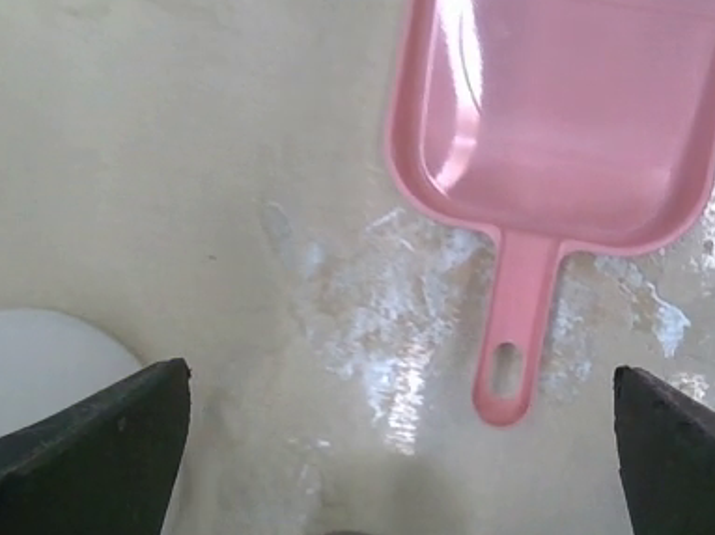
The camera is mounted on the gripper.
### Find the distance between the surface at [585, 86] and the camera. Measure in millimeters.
That's 316 millimeters.

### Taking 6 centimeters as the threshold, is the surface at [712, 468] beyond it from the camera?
Yes

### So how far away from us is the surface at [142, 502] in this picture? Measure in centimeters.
I'd say 13.0 centimeters.

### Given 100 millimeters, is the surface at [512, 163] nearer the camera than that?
No

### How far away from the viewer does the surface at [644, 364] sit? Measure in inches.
Approximately 12.7 inches.

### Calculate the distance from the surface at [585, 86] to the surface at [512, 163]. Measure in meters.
Somewhere around 0.047 meters.

